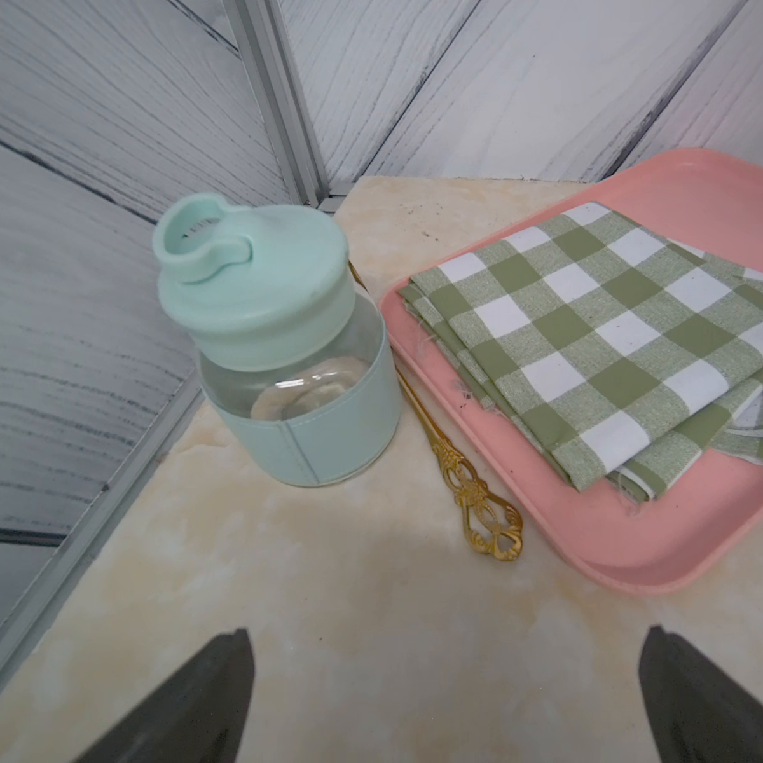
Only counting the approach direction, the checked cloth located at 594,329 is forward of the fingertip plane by 0.16 m.
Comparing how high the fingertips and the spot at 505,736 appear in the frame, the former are higher.
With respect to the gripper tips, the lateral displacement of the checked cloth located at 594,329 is 0.09 m to the right.
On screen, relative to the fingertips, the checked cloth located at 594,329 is higher.
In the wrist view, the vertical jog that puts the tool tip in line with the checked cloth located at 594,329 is 0.02 m up.
